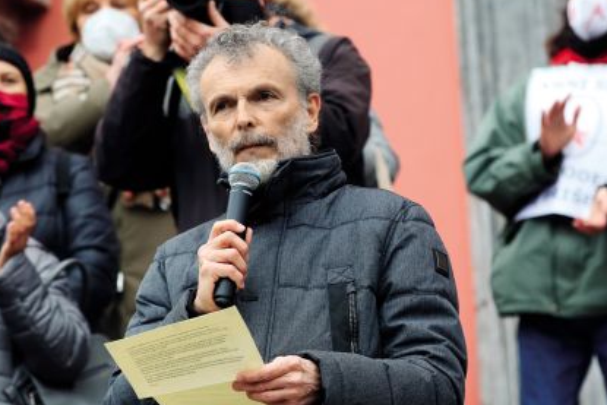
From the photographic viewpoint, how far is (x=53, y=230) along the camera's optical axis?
7502 mm

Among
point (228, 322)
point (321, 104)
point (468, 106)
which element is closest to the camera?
point (228, 322)

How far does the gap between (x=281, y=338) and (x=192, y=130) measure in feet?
5.53

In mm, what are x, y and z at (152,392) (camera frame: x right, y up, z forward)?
(-302, -381, 4914)

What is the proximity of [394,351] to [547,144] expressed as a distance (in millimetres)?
2615

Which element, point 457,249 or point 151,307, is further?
point 457,249

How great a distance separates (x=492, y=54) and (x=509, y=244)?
1.46m

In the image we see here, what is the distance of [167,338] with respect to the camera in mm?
4806

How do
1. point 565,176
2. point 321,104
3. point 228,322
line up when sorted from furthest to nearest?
point 565,176 → point 321,104 → point 228,322

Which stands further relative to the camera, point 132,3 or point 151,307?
point 132,3

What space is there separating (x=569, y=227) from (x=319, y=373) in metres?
2.90

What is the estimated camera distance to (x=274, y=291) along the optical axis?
5.12 meters

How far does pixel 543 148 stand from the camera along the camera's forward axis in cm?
757

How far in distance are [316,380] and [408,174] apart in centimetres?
442

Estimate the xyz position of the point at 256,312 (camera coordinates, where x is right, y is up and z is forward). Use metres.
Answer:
(-0.10, -0.23, 5.11)

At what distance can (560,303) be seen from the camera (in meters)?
7.46

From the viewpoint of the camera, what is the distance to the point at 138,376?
4922mm

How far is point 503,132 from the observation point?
7.83 metres

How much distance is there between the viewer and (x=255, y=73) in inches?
214

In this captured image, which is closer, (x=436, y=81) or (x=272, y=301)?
(x=272, y=301)

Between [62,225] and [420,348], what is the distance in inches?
107

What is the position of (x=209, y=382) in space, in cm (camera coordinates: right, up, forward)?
(-18, -35, 480)

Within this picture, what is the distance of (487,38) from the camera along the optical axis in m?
9.03
